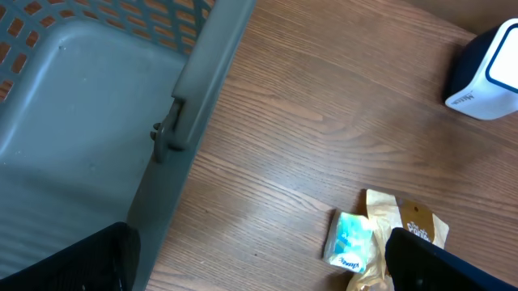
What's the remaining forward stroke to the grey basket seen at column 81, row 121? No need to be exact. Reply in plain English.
About 27 cm.
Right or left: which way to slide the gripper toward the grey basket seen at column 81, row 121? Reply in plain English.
Looks like left.
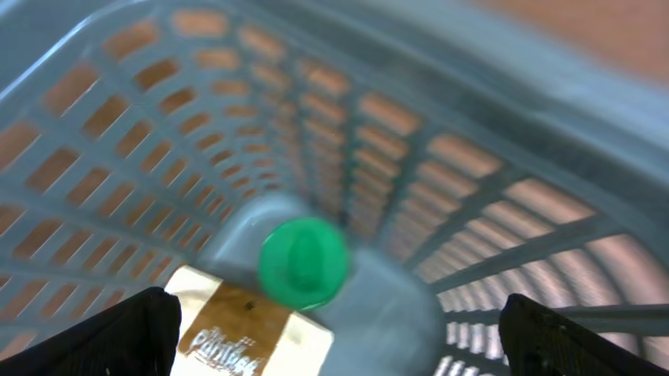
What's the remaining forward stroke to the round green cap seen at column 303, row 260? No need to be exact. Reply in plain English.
About 13 cm.
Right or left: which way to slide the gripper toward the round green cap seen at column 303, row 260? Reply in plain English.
Looks like left.
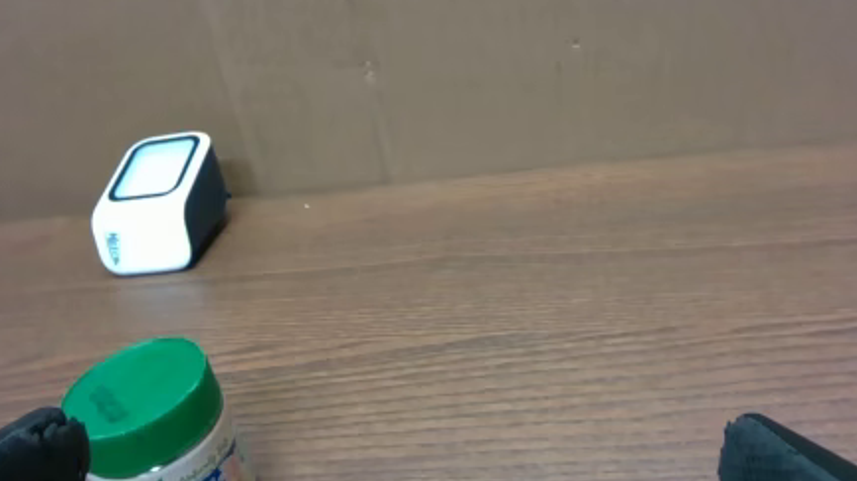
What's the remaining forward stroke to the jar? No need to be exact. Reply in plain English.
About 13 cm.
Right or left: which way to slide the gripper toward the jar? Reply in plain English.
Looks like left.
